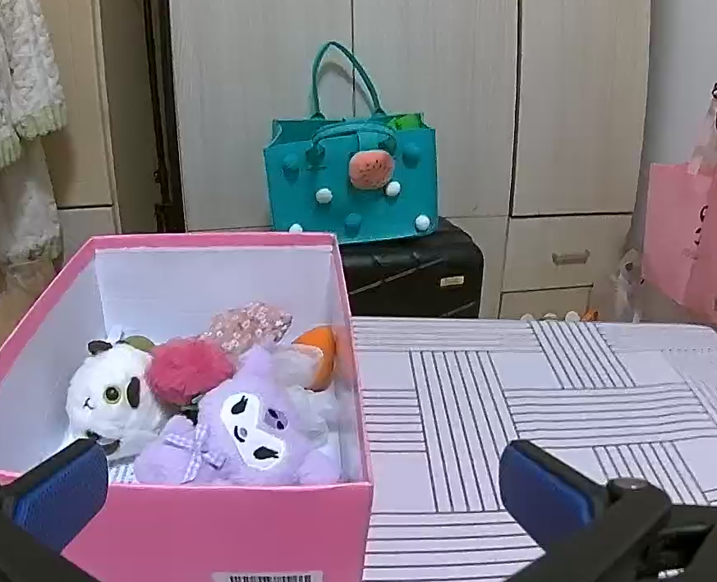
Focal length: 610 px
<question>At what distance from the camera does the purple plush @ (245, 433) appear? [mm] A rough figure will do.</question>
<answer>333 mm</answer>
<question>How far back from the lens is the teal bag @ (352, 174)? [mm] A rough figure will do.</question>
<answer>1008 mm</answer>
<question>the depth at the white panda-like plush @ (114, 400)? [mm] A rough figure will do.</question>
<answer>359 mm</answer>
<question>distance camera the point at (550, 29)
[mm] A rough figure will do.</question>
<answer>1173 mm</answer>
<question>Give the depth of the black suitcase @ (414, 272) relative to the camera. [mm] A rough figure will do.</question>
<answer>1097 mm</answer>
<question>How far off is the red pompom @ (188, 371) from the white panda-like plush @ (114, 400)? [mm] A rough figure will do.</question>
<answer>55 mm</answer>
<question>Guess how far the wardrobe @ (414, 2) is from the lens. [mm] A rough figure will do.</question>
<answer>1107 mm</answer>
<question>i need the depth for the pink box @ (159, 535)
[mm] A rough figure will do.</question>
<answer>235 mm</answer>
